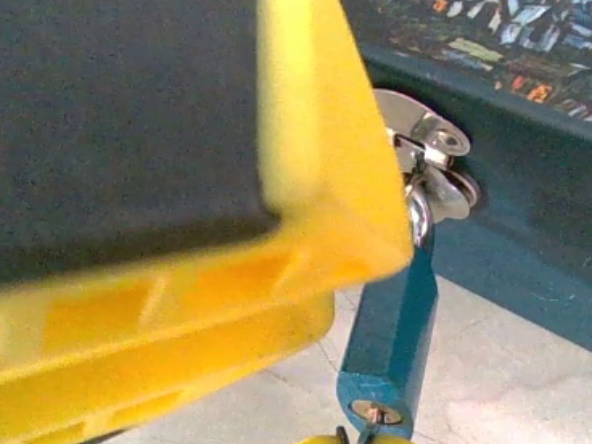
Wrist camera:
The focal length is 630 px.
Q: How far apart, point to point, are the surface at 586,267 and the surface at 169,57?
(A) 21 millimeters
(B) 201 millimeters
(C) 95 millimeters
(D) 45 millimeters
A: C
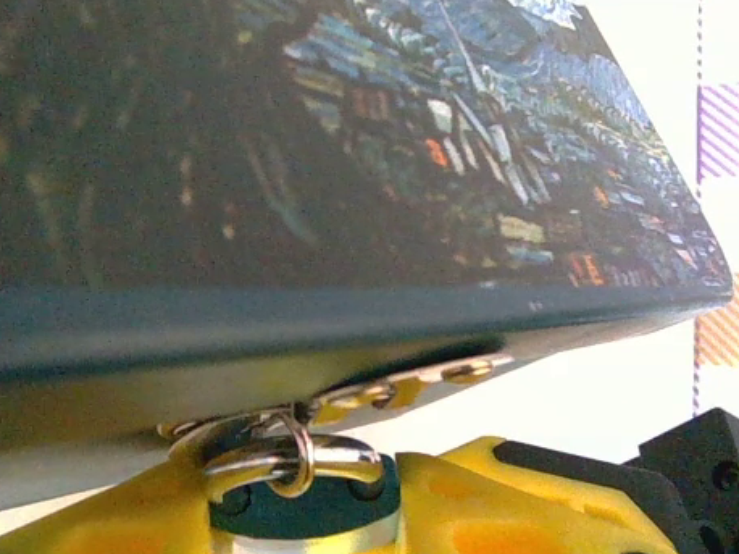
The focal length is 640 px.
Q: How far apart, point to point, are the surface at 589,367 and the surface at 394,220?
(A) 147 millimeters
(B) 95 millimeters
(C) 351 millimeters
(D) 227 millimeters
A: C
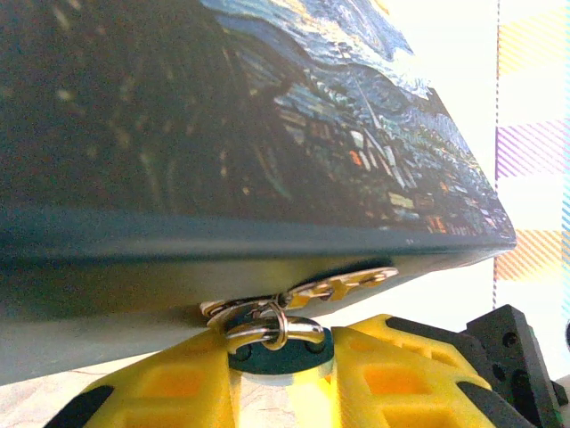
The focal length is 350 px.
Q: How far apart, point to point, are the surface at 419,194 and the surface at 245,102?
(A) 28 millimeters
(B) 53 millimeters
A: B
